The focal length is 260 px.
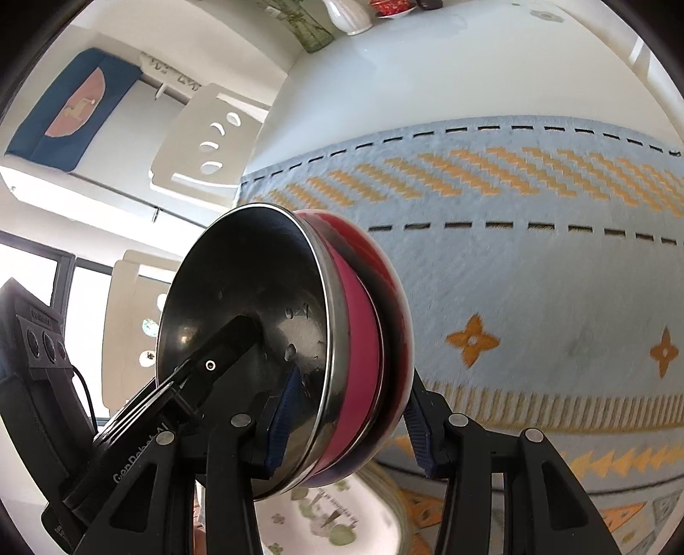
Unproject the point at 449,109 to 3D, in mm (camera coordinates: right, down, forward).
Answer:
(124, -228, 233)

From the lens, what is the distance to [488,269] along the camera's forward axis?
19.1 centimetres

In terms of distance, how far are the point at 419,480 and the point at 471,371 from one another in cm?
10.5

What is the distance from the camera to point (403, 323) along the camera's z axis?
9.4cm

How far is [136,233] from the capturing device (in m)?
0.910

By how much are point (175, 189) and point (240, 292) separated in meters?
0.489

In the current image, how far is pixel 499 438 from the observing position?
6.7 cm

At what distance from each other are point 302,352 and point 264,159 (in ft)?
1.342

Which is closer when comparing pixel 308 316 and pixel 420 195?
pixel 308 316

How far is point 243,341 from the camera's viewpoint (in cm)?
13.2

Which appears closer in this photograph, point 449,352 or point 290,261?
point 290,261

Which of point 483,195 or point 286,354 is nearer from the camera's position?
point 286,354

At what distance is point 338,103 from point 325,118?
0.036 meters

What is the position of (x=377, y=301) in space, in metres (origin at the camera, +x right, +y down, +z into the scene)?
(0.012, 0.000, 0.097)

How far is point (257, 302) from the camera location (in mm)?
142

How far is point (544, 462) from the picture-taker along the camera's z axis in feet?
0.159

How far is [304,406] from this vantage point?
4.83 inches

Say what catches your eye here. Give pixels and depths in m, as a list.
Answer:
- woven mat [535,265]: 0.169 m
